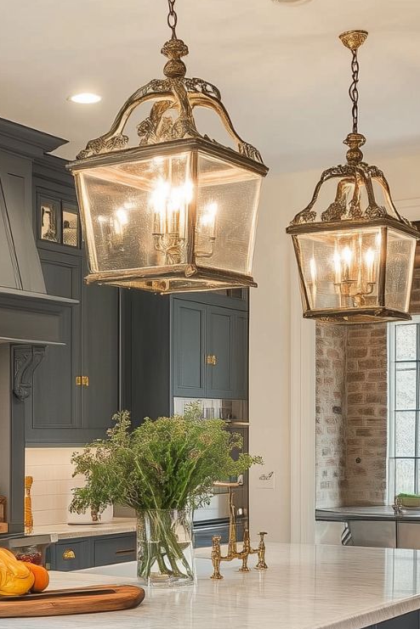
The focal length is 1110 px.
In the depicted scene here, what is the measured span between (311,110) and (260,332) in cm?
184

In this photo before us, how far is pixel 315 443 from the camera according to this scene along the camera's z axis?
7090 mm

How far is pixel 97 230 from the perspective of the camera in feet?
9.20

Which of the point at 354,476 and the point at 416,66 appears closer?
the point at 416,66

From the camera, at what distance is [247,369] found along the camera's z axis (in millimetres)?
7787

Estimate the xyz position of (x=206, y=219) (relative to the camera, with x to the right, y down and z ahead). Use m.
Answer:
(-0.01, -0.23, 2.77)

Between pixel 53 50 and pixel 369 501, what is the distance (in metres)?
5.64

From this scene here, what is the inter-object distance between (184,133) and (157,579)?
1385mm

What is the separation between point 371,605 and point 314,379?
4037mm

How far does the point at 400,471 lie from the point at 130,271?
22.6 feet

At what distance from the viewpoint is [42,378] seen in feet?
20.6

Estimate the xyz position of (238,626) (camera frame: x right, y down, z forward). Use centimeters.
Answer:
(7, 77, 268)

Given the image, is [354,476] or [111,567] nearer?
[111,567]

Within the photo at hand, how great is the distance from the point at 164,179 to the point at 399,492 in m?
6.98

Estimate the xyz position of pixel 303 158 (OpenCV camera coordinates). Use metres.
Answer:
(0.54, -0.90, 6.79)

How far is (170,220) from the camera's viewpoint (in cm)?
272

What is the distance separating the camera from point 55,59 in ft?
16.1

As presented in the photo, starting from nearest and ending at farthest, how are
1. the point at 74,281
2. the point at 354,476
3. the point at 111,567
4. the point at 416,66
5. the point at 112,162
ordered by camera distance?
the point at 112,162
the point at 111,567
the point at 416,66
the point at 74,281
the point at 354,476

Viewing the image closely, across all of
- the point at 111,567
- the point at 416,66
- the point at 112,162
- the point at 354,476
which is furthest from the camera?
the point at 354,476

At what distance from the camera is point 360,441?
9.44 meters

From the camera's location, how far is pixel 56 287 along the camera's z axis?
6.36 m

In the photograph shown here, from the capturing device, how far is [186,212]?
8.81ft

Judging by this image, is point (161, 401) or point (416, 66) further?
point (161, 401)
